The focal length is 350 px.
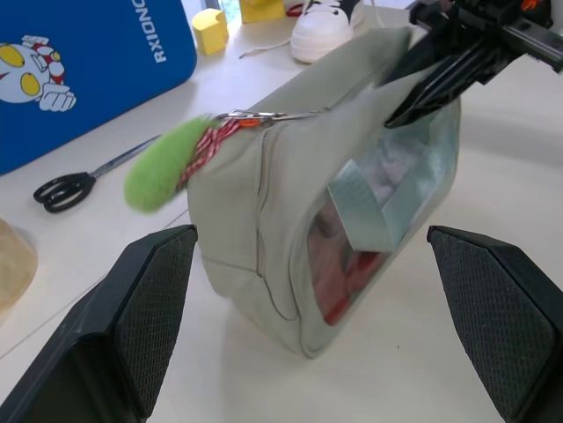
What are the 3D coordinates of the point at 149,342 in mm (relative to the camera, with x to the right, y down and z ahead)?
(-26, 26, 68)

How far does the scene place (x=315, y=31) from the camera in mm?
543

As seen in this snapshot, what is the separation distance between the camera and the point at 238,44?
0.67 metres

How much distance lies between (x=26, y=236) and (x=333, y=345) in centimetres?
33.5

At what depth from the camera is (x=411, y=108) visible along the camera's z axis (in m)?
0.21

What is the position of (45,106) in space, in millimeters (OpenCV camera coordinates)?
(-303, -137, 441)

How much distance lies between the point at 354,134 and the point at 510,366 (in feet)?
0.42

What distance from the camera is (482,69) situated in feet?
0.69

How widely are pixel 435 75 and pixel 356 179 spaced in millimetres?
89

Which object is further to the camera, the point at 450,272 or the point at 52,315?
the point at 52,315

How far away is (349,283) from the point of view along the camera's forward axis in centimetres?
23.8

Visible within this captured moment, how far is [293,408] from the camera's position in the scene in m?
0.22

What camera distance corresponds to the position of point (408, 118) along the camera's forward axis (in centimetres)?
21.0

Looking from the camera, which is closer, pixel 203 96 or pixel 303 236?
pixel 303 236

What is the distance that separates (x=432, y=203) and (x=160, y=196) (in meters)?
0.23

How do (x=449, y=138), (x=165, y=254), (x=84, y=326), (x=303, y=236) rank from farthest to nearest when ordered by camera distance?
(x=449, y=138)
(x=303, y=236)
(x=165, y=254)
(x=84, y=326)

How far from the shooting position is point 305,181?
0.16 meters

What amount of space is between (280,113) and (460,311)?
0.464 ft

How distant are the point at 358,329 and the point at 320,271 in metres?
0.07

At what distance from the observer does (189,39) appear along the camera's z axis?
0.54 meters

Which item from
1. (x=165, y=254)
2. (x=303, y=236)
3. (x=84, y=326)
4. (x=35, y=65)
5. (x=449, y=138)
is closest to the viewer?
(x=84, y=326)

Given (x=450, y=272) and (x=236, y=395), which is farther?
(x=236, y=395)

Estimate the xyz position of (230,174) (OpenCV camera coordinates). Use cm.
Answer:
(-2.5, -1.9, 17.4)
